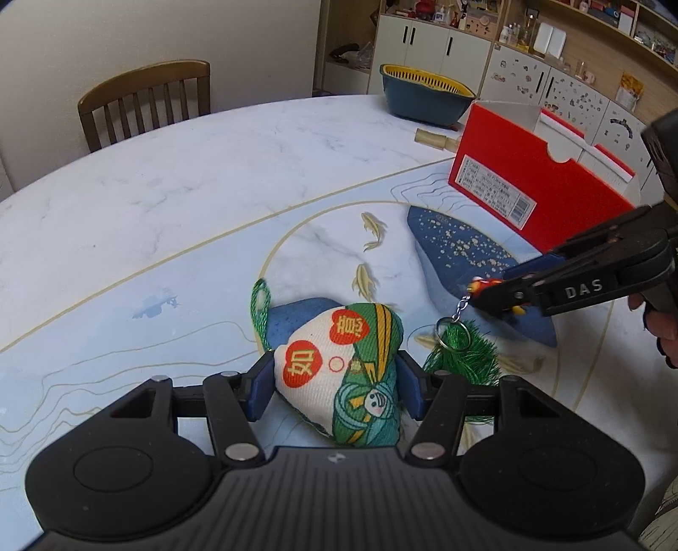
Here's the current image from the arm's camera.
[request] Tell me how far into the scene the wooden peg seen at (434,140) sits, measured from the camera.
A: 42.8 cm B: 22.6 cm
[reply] A
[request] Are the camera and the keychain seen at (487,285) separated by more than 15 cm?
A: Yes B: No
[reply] A
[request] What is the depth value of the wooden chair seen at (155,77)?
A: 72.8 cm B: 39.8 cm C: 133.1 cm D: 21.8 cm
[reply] A
